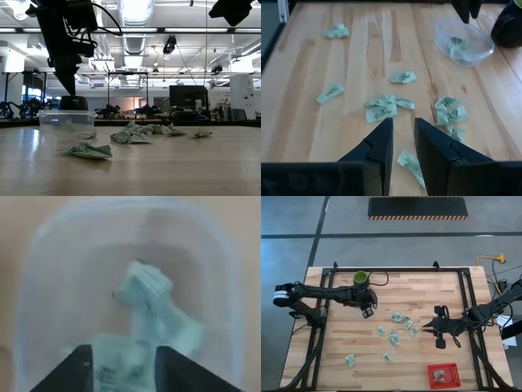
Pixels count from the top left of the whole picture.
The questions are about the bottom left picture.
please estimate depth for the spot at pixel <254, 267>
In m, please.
0.194 m
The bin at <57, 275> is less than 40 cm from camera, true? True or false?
true
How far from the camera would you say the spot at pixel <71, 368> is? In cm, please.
8.7 cm
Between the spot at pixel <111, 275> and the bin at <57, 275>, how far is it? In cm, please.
3.2 cm
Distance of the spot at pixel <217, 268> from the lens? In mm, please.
196 mm
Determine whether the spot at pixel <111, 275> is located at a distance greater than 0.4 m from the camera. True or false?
false
